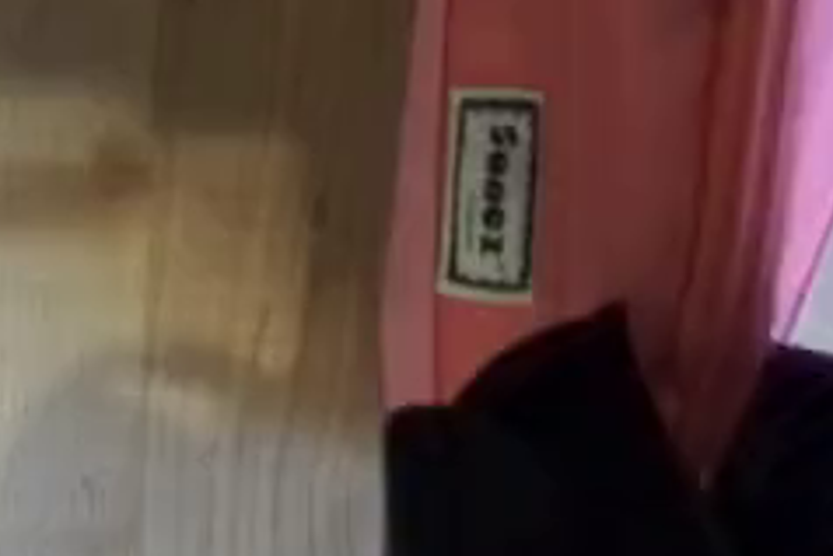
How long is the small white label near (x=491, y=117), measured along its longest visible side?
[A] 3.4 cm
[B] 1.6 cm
A
